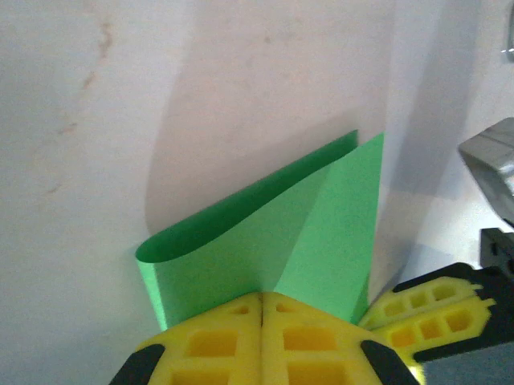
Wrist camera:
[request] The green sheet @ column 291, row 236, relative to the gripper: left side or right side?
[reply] Right
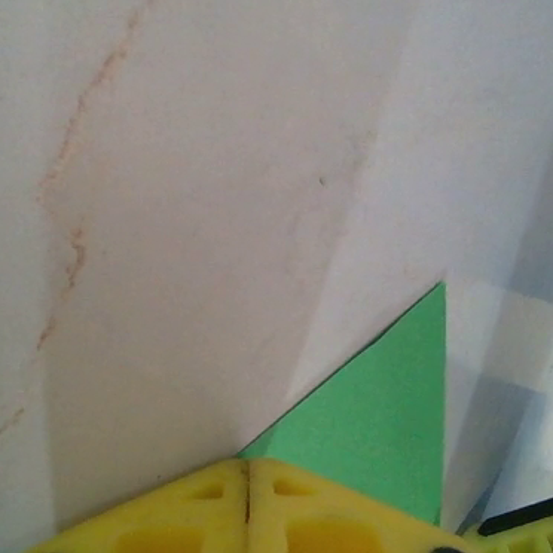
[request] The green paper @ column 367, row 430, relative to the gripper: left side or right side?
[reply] Right
